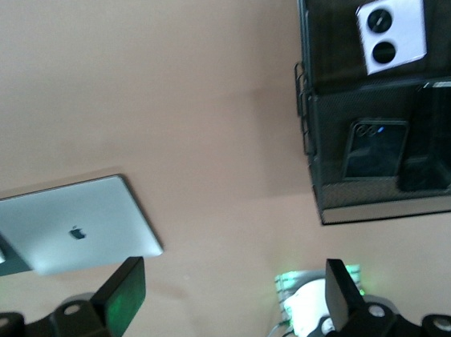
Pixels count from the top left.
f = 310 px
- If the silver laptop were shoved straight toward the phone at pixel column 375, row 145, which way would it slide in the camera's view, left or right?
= right
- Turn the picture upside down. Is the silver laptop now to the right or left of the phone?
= right
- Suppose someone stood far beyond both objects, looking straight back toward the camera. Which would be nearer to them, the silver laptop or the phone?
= the silver laptop
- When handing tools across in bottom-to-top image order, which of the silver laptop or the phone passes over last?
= the phone
